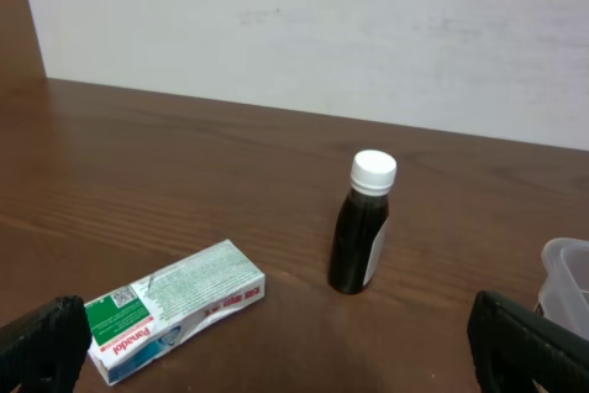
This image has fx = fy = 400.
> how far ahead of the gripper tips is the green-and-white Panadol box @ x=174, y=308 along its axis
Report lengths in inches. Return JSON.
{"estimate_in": 4.9}
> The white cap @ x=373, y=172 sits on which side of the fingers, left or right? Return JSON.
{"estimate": "right"}
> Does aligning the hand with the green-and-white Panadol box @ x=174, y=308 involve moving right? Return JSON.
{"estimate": false}
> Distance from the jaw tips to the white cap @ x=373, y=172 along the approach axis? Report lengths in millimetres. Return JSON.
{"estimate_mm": 169}
